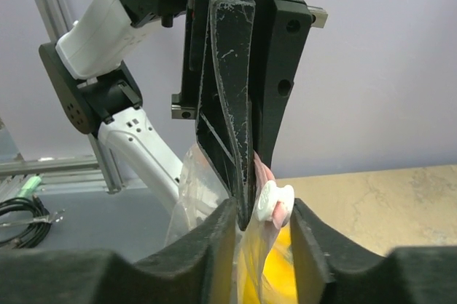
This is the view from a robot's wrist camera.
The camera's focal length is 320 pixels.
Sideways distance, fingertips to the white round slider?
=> Something like 0.5 centimeters right.
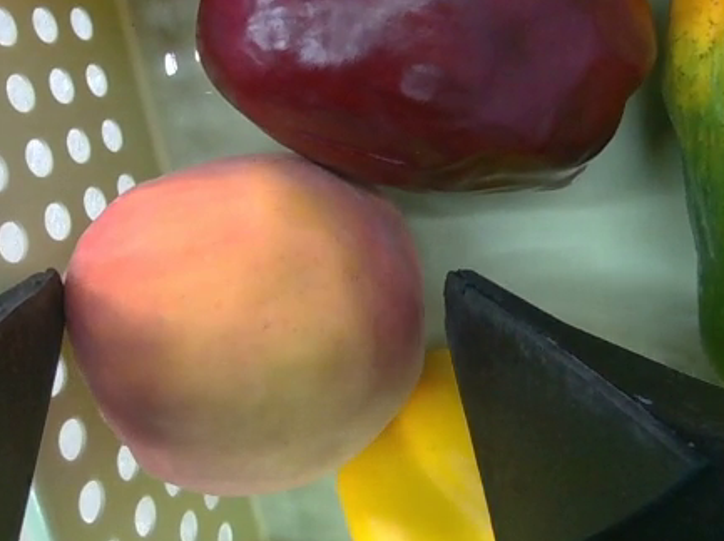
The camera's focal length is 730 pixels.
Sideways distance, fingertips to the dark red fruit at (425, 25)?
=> Something like 2.9 centimeters right.
